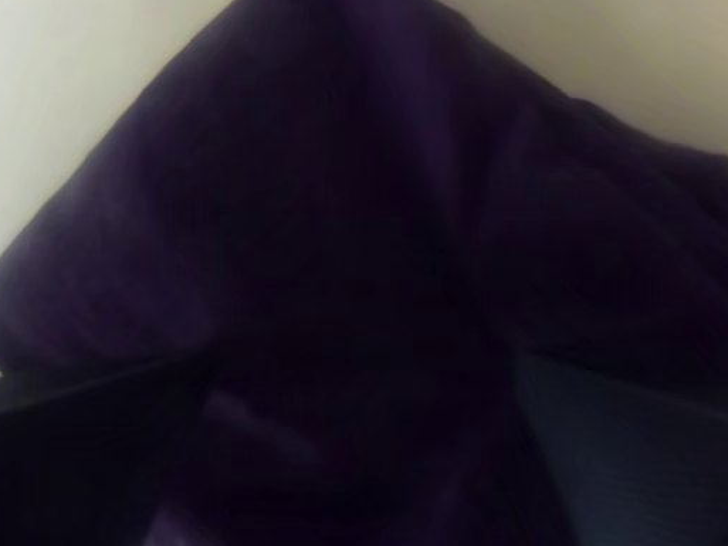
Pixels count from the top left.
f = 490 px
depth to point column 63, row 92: 7 inches
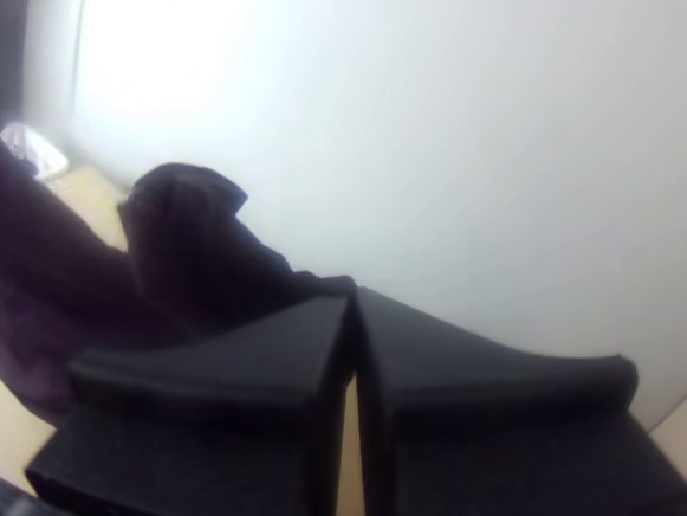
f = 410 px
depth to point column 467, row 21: 20 inches
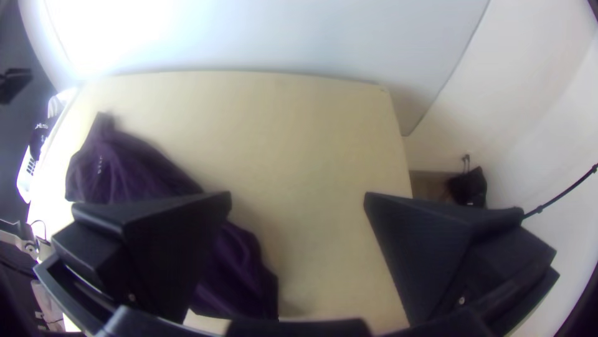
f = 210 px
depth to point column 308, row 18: 21 inches
